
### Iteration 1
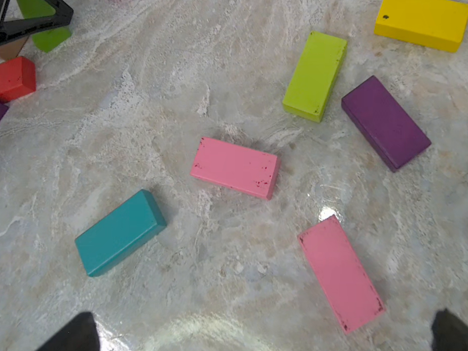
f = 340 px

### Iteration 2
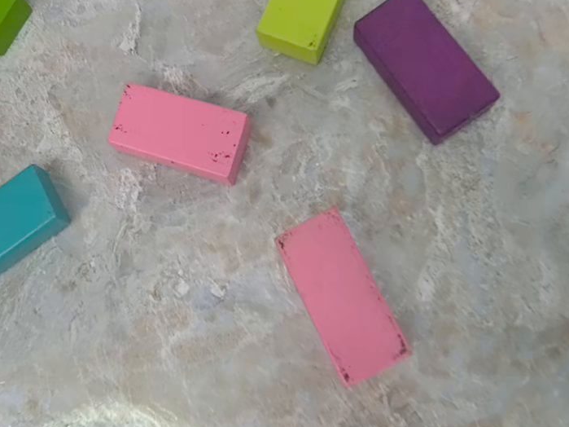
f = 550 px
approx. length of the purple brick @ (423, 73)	6.1cm
